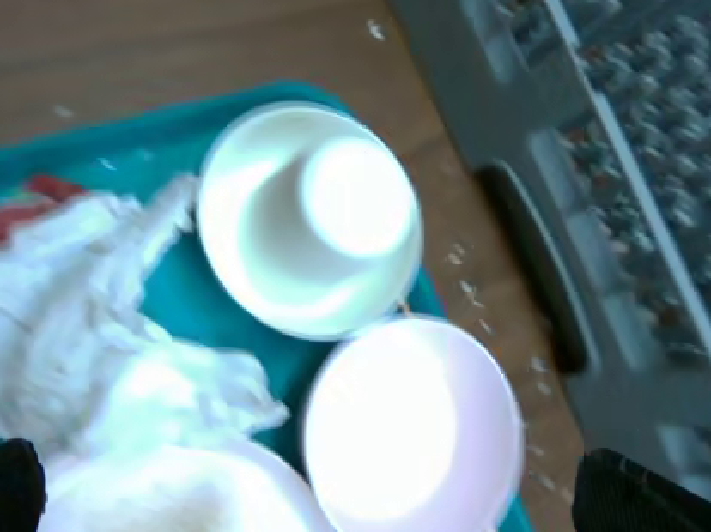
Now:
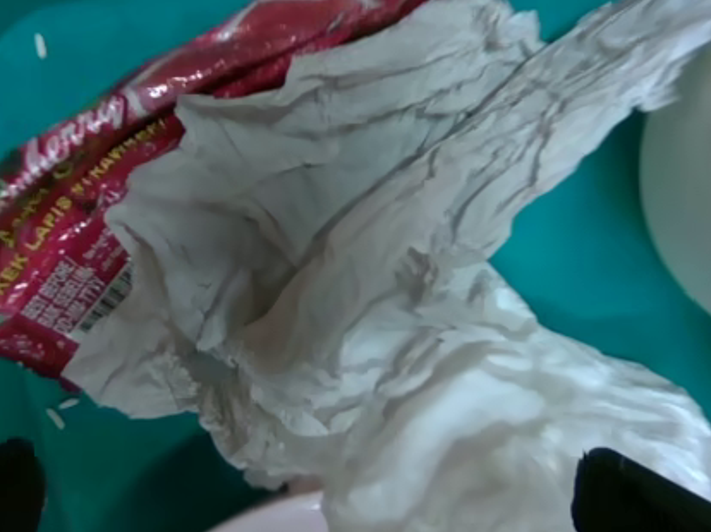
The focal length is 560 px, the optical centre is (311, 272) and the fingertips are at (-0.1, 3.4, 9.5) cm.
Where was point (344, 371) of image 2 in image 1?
[69, 376]
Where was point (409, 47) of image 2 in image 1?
[73, 218]
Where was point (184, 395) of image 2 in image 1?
out of view
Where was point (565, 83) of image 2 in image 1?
[147, 223]
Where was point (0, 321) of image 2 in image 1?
out of view
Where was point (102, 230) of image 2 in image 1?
out of view
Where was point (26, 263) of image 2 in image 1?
out of view
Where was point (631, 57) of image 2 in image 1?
[168, 208]
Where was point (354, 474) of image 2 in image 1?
[82, 423]
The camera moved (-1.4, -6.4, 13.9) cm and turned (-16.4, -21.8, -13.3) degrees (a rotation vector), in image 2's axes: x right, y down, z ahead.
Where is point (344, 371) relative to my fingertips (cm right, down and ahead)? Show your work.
Match in image 1: (69, 376)
Lens distortion: small
Without the rotation = (69, 376) rotated by (16.4, 21.8, 13.3) degrees = (298, 182)
Shift in y = 182 − 371 = -189 px
Pixels from centre = 182 − 272 = -90 px
Depth = (focal length × move down − pixels from centre × move ahead) ÷ shift = (560 × (-6.4) − (-90) × 13.9) ÷ (-189) = (-3584 − (-1251)) ÷ (-189) = -2333 ÷ (-189) = 12.3 cm
Right of the camera = (x − centre x) × depth ÷ focal length = (344 − 311) × 12.3 ÷ 560 = 0.7 cm
Down from the camera = (y − centre y) × depth ÷ focal length = (371 − 272) × 12.3 ÷ 560 = 2.2 cm
From the fingertips = (right, down, depth) − fingertips = (0.7, 2.2, 12.3) − (-0.1, 3.4, 9.5) = (0.8, -1.2, 2.8) cm
Would the fingertips close on that exact spot? no
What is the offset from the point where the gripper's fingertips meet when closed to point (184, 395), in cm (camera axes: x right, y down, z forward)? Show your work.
Match in image 1: out of view, so can't triangulate
Depth ≈ 13.6 cm
Right of the camera = (x − centre x) × depth ÷ focal length = (184 − 311) × 13.6 ÷ 560 = -3.1 cm
Down from the camera = (y − centre y) × depth ÷ focal length = (395 − 272) × 13.6 ÷ 560 = 3.0 cm
From the fingertips = (right, down, depth) − fingertips = (-3.1, 3.0, 13.6) − (-0.1, 3.4, 9.5) = (-3.0, -0.4, 4.1) cm
Would the fingertips close on that exact spot? no
